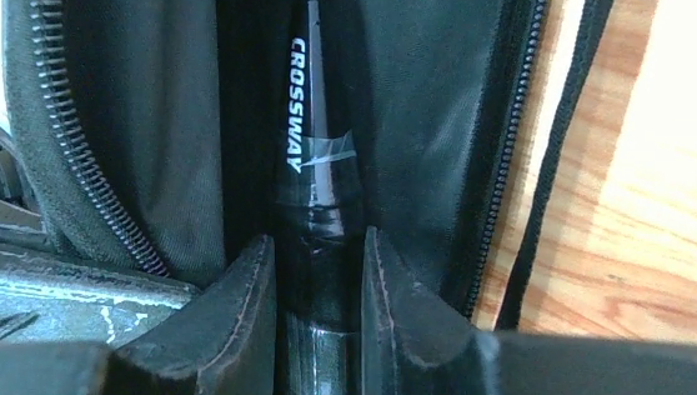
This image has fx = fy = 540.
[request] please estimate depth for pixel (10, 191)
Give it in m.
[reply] 0.332
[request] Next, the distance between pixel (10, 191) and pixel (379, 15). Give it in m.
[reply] 0.306
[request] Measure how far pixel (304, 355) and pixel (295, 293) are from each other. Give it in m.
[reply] 0.017
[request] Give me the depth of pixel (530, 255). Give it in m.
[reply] 0.129
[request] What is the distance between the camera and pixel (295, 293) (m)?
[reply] 0.134
